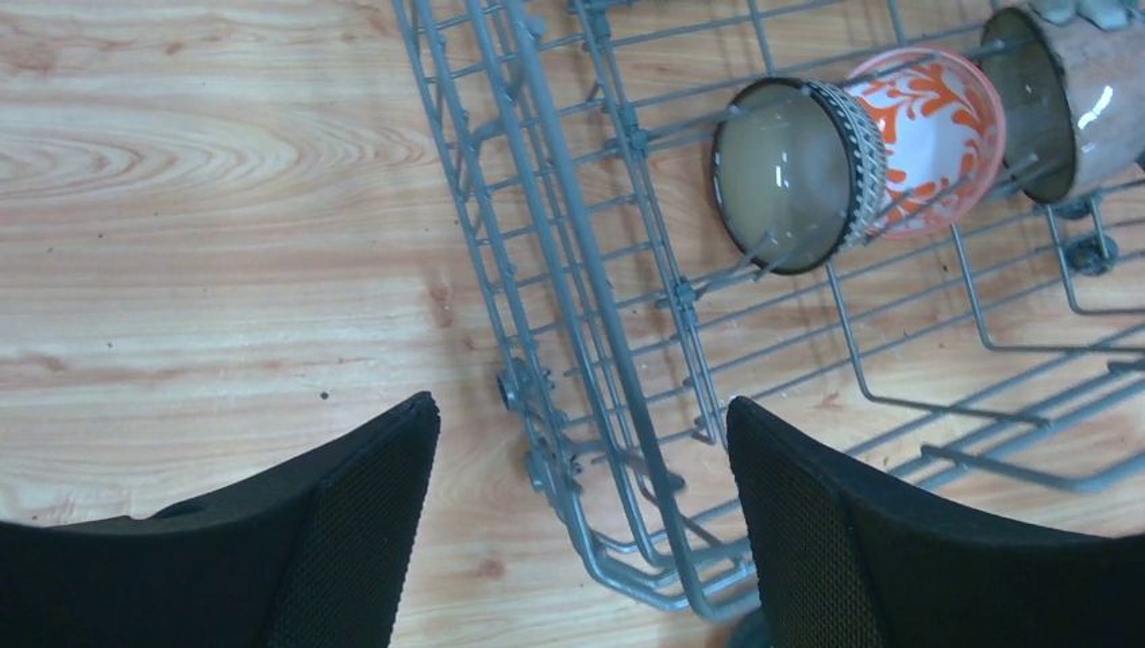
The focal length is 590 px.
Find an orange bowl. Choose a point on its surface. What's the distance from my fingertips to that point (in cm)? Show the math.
Where the fingertips would meet: pixel (580, 402), depth ≈ 14.9 cm
Orange bowl: pixel (932, 101), depth ≈ 33.2 cm
Forward = object depth - fingertip depth = 33.2 - 14.9 = 18.3 cm
Right of the fingertips ≈ 20.2 cm
Down from the fingertips ≈ -15.0 cm
Total distance = √(forward² + right² + down²) = √(18.3² + 20.2² + (-15.0)²) = 31.1 cm
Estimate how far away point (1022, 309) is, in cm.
46.7
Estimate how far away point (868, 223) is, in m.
0.31
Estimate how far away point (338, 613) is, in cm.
8.9
